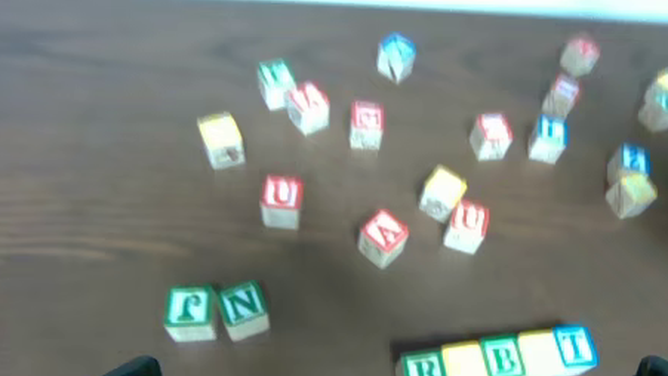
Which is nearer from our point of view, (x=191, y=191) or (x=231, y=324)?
(x=231, y=324)

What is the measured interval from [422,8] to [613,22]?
0.280 meters

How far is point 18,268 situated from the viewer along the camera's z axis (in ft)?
1.285

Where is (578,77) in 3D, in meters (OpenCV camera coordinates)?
(0.304, -0.138, 0.574)

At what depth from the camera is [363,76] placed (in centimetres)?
54.6

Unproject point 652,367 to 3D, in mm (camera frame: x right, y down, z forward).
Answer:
(57, 32, 78)

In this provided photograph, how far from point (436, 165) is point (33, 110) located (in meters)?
0.383

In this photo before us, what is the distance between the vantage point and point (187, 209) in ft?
1.412

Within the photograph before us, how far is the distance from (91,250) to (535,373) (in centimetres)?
35.6

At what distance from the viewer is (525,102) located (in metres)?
0.539

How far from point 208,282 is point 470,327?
21.4 cm

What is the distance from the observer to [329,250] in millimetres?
414

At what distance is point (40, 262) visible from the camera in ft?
1.298

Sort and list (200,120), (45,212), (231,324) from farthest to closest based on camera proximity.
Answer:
(200,120) > (45,212) > (231,324)

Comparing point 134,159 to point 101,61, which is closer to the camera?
point 134,159

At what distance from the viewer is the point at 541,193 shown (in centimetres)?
46.3

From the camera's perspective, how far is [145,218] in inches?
16.66

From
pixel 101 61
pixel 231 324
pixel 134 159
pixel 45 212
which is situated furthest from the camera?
pixel 101 61

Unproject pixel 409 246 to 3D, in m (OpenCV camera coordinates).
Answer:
(0.067, 0.052, 0.420)

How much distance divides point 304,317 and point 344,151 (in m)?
0.173

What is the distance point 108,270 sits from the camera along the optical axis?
0.394m

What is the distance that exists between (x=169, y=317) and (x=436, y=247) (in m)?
0.221

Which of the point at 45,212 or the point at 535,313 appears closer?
the point at 535,313
